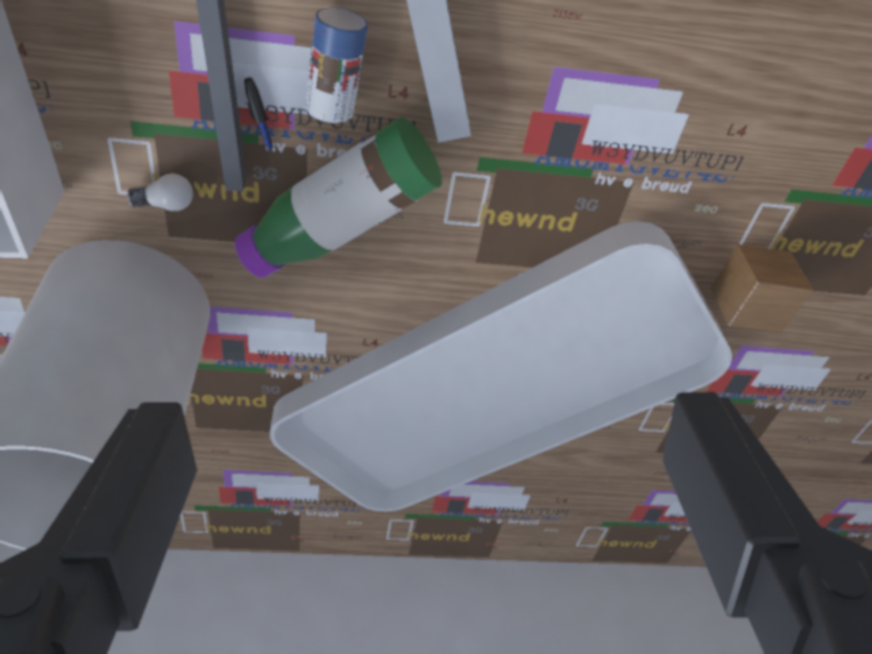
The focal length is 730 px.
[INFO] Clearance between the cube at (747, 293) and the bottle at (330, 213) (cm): 21.0
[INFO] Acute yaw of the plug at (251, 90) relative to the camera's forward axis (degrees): 5
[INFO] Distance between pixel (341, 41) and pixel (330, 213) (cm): 9.2
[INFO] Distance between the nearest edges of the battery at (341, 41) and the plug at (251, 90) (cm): 2.5
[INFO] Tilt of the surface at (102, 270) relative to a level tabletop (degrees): 90
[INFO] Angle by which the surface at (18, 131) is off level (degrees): 90
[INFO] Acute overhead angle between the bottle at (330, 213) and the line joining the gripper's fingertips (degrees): 34
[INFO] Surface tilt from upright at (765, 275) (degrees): 1
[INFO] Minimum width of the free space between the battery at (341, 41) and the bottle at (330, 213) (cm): 1.5
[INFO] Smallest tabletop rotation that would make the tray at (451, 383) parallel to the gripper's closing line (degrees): 34
